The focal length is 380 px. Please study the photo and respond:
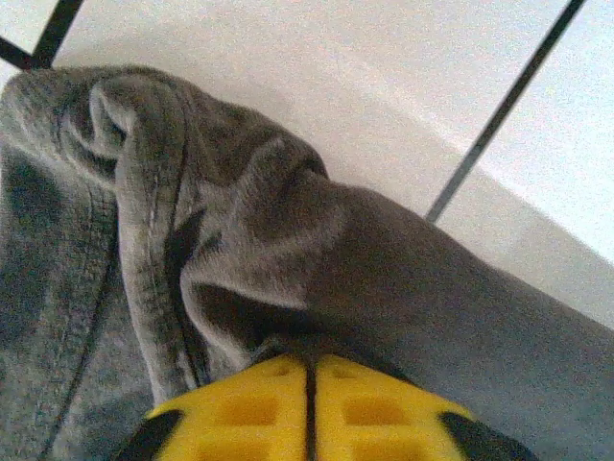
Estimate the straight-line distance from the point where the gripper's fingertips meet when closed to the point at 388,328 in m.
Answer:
0.02

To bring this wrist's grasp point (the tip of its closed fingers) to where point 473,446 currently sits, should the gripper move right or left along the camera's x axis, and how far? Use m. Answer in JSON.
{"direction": "right", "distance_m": 0.023}

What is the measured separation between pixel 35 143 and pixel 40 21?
2.7 cm

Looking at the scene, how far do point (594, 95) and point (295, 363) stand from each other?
0.11m

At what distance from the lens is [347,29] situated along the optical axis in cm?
9.0

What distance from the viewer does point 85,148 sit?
0.236 feet

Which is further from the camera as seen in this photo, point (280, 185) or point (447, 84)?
point (447, 84)

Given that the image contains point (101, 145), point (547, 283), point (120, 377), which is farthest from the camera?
point (547, 283)

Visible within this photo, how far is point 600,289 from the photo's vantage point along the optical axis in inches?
4.95

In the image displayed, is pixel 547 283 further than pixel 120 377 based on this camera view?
Yes

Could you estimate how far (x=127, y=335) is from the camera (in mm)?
94

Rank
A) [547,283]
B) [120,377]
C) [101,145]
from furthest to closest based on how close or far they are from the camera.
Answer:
1. [547,283]
2. [120,377]
3. [101,145]

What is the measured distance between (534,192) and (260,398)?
0.10 meters

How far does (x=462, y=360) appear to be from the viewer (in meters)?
0.10

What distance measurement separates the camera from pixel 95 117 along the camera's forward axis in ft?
0.23

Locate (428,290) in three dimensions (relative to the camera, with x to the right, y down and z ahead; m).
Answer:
(0.028, 0.013, 0.087)

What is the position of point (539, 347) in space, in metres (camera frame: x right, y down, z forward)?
(0.061, 0.030, 0.097)

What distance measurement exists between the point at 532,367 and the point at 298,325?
64 millimetres

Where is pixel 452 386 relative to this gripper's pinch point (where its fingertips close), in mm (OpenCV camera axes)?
(37, 6, 5)

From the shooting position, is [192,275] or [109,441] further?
[109,441]

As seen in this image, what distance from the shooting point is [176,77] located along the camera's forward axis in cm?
8.0

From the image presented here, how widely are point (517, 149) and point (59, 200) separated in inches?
4.68

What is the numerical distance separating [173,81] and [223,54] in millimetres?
16

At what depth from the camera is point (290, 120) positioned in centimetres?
9.3

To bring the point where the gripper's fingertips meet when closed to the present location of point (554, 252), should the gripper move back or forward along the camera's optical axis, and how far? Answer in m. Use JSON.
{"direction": "forward", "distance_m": 0.025}

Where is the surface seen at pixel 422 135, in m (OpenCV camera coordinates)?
(0.031, -0.026, 0.101)

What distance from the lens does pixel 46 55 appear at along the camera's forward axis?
81 mm
